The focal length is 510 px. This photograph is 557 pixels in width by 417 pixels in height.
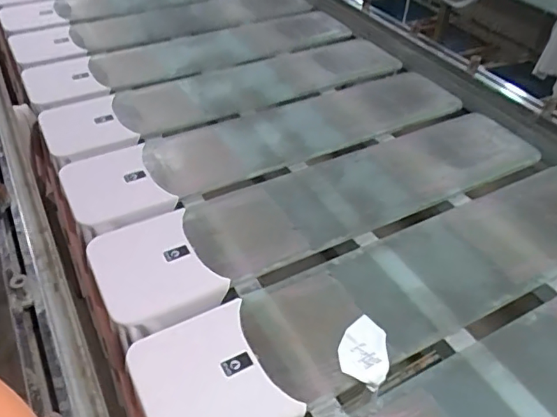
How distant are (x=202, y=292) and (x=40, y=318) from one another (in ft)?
0.757

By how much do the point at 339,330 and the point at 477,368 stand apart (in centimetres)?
19.0

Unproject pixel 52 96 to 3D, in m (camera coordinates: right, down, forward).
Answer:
(-0.523, -0.260, 1.180)

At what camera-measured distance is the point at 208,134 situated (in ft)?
3.579

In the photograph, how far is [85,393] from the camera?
64.5 centimetres

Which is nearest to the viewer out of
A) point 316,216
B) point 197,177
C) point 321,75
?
point 316,216

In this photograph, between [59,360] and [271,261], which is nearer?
[59,360]

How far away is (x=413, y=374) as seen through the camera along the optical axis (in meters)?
0.673

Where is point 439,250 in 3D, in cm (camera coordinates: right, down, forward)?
(26.1, 6.8, 82.4)

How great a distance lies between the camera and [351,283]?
780 millimetres

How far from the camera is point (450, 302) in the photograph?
768mm

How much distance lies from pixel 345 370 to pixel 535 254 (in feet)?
1.330

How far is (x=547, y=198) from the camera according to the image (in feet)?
3.125

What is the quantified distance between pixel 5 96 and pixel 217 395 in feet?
2.968

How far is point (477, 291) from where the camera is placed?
2.555 feet

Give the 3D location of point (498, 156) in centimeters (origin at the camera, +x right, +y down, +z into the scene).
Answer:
(45.1, -10.6, 104.3)

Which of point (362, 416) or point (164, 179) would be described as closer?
point (362, 416)

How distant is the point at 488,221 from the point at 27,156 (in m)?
0.908

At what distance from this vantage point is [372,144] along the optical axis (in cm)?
103.7

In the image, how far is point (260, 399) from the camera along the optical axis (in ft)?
2.102

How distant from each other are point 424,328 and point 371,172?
0.337 meters

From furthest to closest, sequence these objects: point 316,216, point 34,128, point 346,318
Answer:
point 34,128, point 316,216, point 346,318
